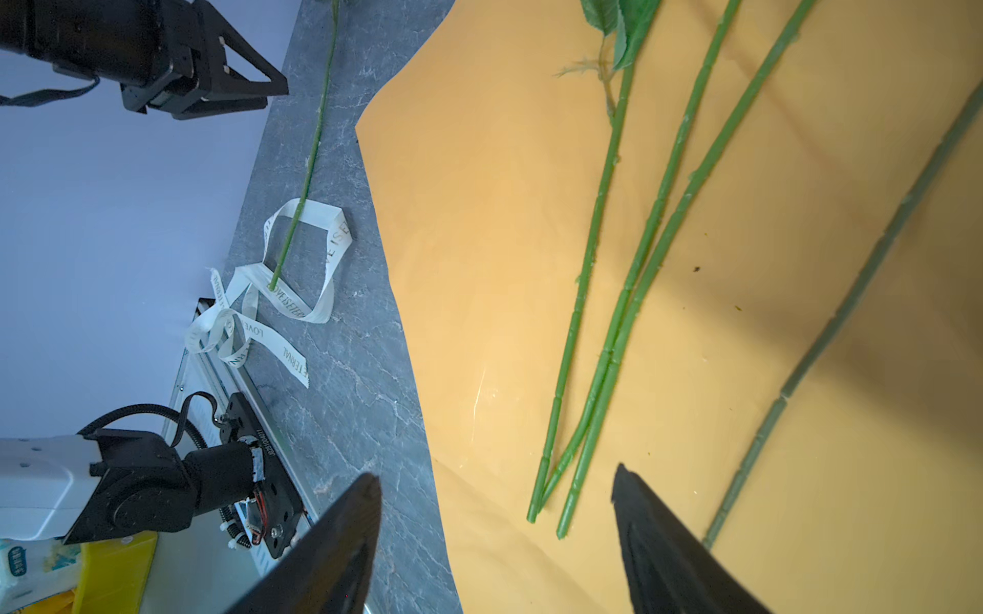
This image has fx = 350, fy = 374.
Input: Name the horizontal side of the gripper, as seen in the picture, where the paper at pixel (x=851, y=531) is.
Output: Right
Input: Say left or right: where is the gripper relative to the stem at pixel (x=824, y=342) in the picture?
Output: Left
